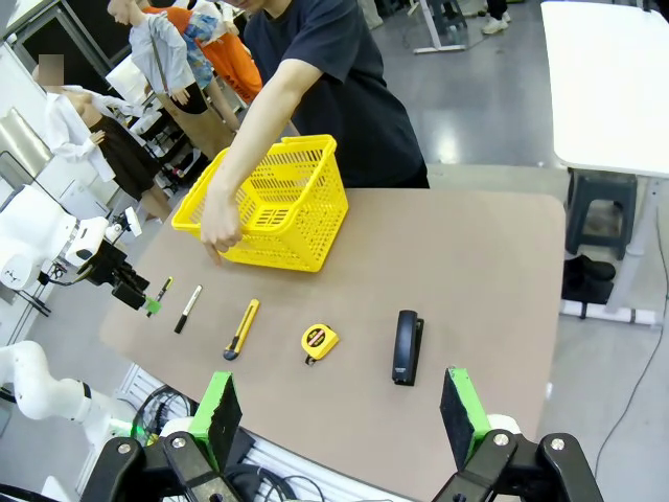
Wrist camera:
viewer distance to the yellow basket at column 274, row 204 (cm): 99.3
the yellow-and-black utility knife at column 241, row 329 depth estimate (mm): 781
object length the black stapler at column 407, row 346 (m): 0.120
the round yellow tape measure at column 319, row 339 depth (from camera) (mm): 677
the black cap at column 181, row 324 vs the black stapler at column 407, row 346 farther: black cap
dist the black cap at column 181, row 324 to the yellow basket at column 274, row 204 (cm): 39.4
